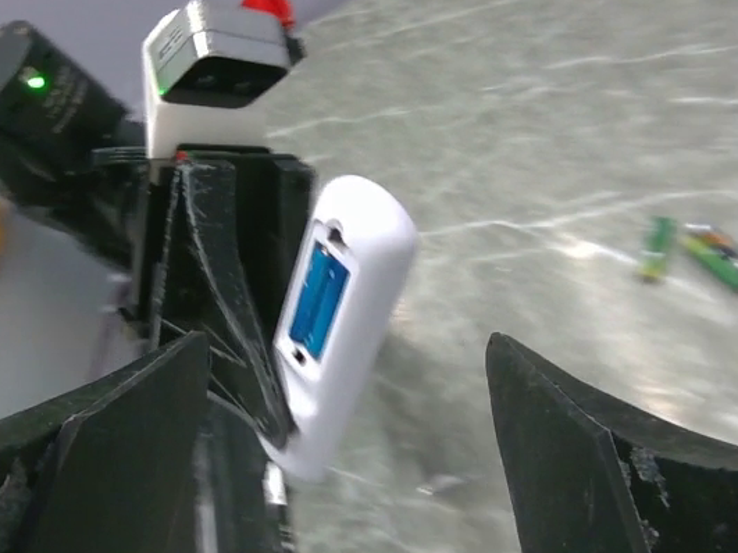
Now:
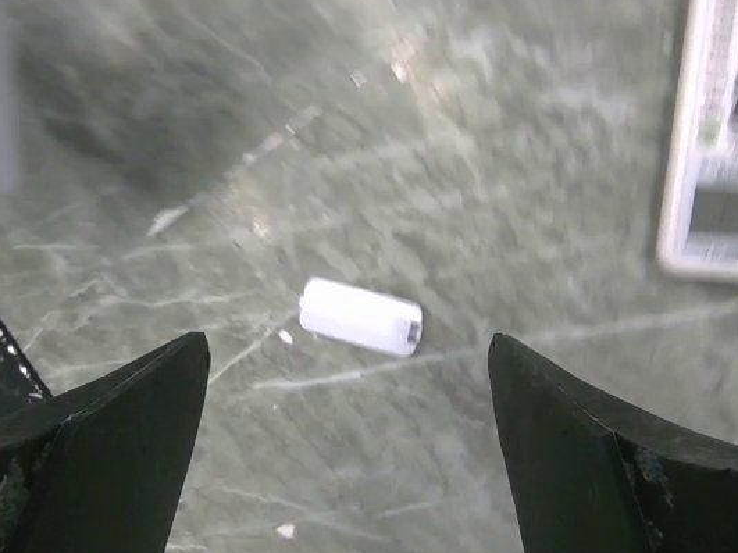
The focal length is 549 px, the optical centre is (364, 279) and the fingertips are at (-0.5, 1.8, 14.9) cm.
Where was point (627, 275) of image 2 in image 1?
out of view
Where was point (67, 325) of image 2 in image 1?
[336, 541]
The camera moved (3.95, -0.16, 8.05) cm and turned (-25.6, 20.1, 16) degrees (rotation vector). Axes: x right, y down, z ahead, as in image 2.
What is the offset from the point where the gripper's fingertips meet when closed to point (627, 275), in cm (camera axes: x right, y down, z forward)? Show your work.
Match in image 1: out of view, so can't triangulate
Depth by eye ≈ 25.8 cm
Right of the camera = (x − centre x) × depth / focal length = (627 − 364) × 25.8 / 549 = 12.4 cm
Down from the camera = (y − centre y) × depth / focal length = (275 − 279) × 25.8 / 549 = -0.2 cm
Offset = (right, down, depth) − fingertips = (12.4, -0.2, 25.8) − (-0.5, 1.8, 14.9) = (12.9, -2.0, 10.9) cm
Between the fingers? no
